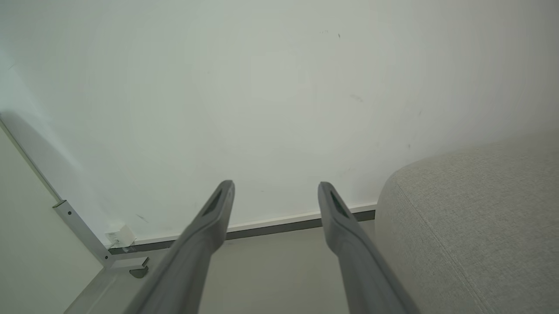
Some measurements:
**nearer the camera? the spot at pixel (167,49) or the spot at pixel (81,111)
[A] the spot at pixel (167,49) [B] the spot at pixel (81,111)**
A

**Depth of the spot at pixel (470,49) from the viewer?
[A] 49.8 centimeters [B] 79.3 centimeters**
A

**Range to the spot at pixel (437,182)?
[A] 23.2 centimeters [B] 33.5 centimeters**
B

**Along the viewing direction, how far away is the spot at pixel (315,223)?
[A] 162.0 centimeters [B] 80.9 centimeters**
B

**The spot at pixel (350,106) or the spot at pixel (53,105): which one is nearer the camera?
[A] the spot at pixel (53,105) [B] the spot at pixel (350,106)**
B

